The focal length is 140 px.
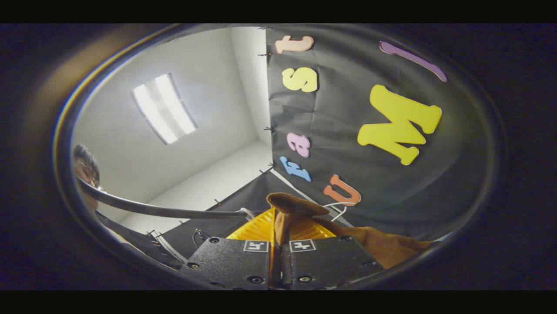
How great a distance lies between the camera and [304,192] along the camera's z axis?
4.209 ft

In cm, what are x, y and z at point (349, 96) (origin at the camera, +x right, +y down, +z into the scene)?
(29.1, -30.0, 46.2)

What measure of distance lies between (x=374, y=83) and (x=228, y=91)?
4.883 ft

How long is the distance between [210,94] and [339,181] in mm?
1558

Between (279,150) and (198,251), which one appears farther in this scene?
(279,150)

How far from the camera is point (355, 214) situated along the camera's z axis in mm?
908

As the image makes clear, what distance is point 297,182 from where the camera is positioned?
1.263m

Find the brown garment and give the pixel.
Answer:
[304, 209]

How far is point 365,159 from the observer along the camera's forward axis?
59.4 cm

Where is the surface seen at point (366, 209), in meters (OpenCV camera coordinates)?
(0.612, 0.388, 0.781)

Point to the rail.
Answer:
[165, 211]

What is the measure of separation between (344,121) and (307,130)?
267mm

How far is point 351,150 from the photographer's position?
2.076 feet

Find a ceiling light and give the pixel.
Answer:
(163, 107)

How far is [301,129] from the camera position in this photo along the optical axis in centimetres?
81.9

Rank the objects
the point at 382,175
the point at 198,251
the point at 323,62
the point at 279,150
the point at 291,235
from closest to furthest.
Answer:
the point at 198,251 < the point at 291,235 < the point at 323,62 < the point at 382,175 < the point at 279,150

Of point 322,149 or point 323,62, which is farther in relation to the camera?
point 322,149

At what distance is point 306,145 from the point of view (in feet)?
2.878

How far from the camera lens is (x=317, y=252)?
6.0cm
